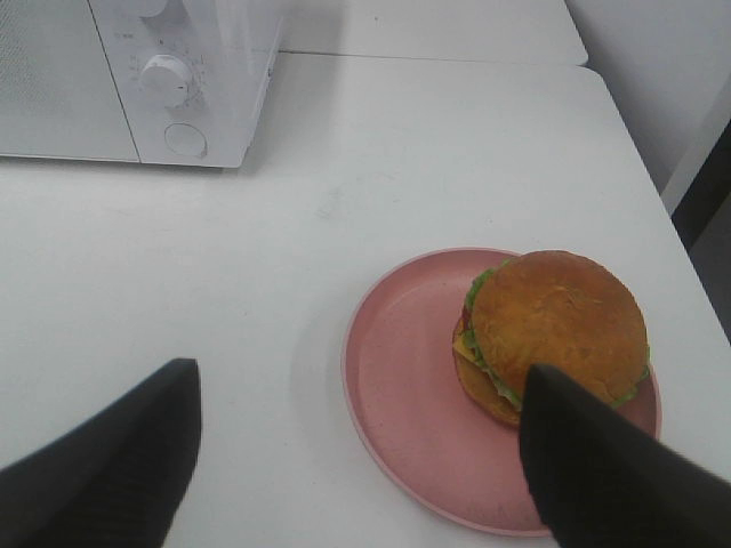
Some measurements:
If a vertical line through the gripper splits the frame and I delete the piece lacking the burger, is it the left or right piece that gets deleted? Left.
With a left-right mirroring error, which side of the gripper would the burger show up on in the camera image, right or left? Left.
